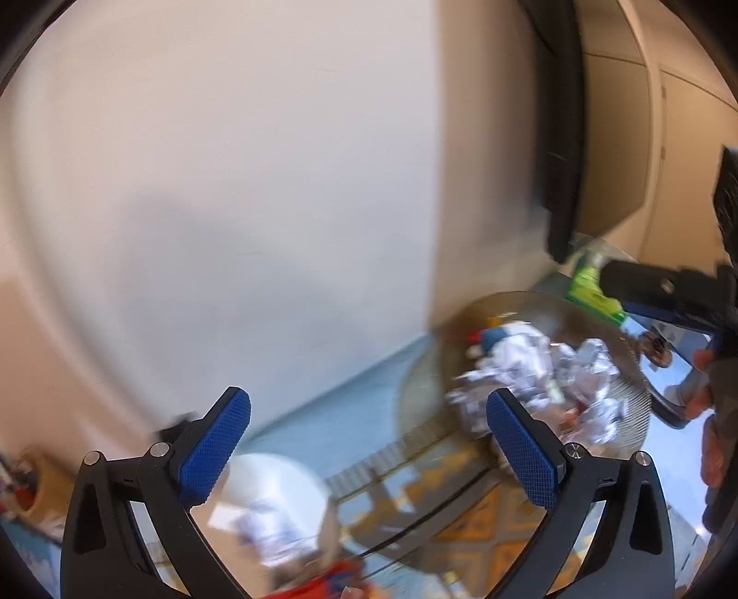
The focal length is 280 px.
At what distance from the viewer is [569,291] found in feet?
1.436

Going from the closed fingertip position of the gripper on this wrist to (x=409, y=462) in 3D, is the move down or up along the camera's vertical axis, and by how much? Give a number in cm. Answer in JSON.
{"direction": "down", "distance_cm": 12.2}

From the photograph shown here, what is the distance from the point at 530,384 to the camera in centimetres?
22.0

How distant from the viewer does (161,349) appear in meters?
0.175

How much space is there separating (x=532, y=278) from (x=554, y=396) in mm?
302

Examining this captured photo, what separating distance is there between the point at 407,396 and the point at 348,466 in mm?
109

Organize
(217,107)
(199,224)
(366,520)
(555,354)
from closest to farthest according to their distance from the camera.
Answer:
(217,107), (199,224), (366,520), (555,354)

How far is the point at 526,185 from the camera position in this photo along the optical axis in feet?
1.035

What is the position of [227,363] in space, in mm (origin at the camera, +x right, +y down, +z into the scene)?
(-114, 47, 216)

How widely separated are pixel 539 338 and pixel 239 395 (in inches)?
10.40

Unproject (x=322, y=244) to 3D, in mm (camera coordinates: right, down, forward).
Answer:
(-32, -48, 211)

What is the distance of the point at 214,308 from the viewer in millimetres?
188

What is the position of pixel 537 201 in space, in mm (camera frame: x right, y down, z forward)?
(263, -160, 347)

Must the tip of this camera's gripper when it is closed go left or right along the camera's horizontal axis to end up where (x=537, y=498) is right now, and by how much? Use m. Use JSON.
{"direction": "right", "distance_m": 0.050}

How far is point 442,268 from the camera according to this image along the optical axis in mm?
303

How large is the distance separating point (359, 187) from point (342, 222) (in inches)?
1.21

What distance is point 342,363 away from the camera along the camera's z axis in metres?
0.292

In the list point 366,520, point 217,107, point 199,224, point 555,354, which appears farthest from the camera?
point 555,354

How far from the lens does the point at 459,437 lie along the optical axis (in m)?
0.268

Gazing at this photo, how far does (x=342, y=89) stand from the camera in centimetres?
15.3

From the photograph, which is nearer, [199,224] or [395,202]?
[199,224]

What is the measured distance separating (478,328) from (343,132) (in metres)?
0.266

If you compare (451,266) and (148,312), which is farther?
(451,266)

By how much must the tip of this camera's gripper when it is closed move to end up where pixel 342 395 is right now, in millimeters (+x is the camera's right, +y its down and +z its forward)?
(-23, 66, 182)

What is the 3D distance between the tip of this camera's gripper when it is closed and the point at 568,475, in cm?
9.8

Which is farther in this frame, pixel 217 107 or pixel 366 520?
pixel 366 520

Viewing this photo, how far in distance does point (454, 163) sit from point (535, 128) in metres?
0.177
